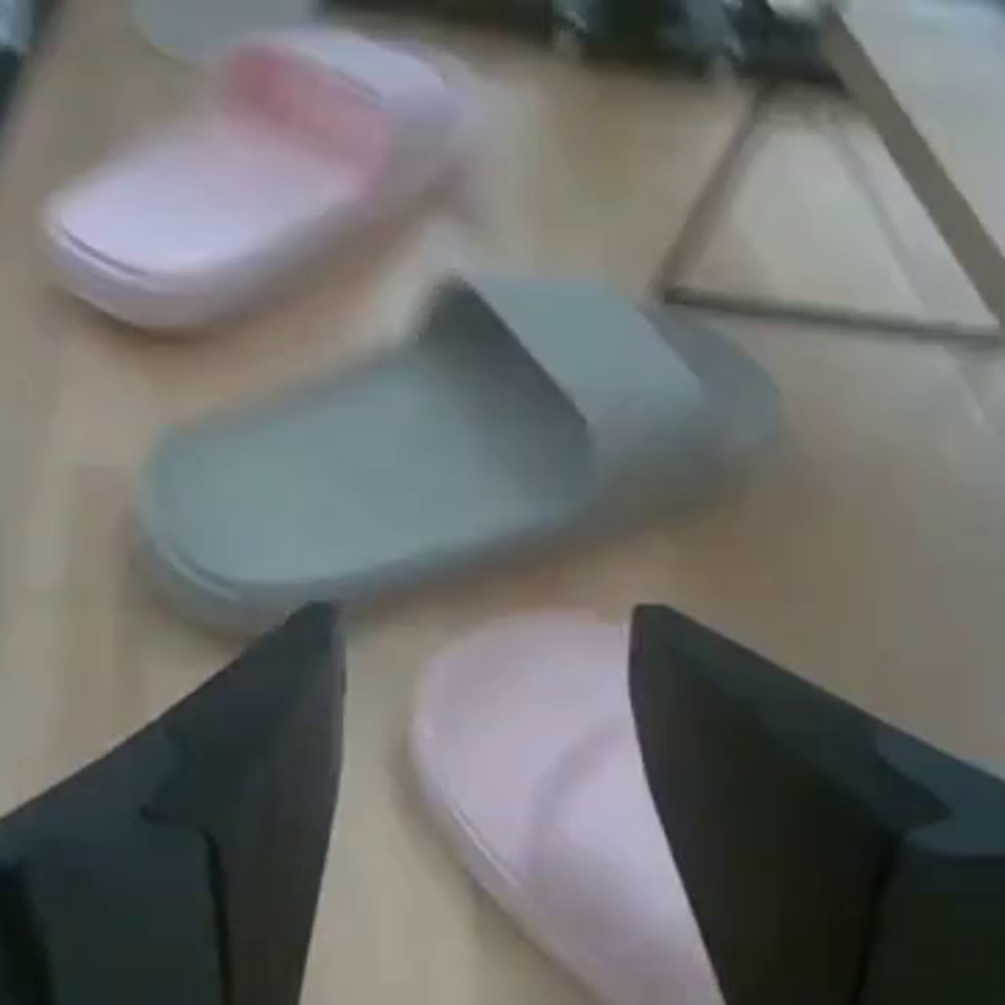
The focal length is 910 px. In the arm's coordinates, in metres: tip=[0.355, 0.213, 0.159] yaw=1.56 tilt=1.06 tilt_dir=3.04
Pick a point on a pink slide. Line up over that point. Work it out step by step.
Pink slide: pixel (328, 135)
Where the gripper would land: (354, 974)
Offset right in the image ≈ -0.033 m
Offset up in the image ≈ 0.327 m
Image right, in the arm's axes = (cos(yaw), sin(yaw)) = (cos(1.56), sin(1.56)) = (0.011, 1.000)
Image up, in the arm's axes = (-sin(yaw), cos(yaw)) = (-1.000, 0.011)
Move = offset right · image right + offset up · image up = -0.033 · (0.011, 1.000) + 0.327 · (-1.000, 0.011) = (-0.327, -0.029) m
Goal = tip + move = (0.355, 0.213) + (-0.327, -0.029) = (0.028, 0.184) m
Distance to move = √((-0.327)² + (-0.029)²) = 0.328 m
Lined up before the move (within 0.02 m)? 0.328 ≥ 0.02, so no
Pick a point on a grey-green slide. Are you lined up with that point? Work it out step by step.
Grey-green slide: pixel (565, 408)
Where the gripper would land: (354, 974)
Offset right in the image ≈ 0.058 m
Offset up in the image ≈ 0.164 m
Image right, in the arm's axes = (cos(yaw), sin(yaw)) = (cos(1.56), sin(1.56)) = (0.011, 1.000)
Image up, in the arm's axes = (-sin(yaw), cos(yaw)) = (-1.000, 0.011)
Move = offset right · image right + offset up · image up = 0.058 · (0.011, 1.000) + 0.164 · (-1.000, 0.011) = (-0.163, 0.060) m
Goal = tip + move = (0.355, 0.213) + (-0.163, 0.060) = (0.192, 0.273) m
Distance to move = √((-0.163)² + 0.060²) = 0.174 m
Lined up (within 0.02 m)? 0.174 ≥ 0.02, so no
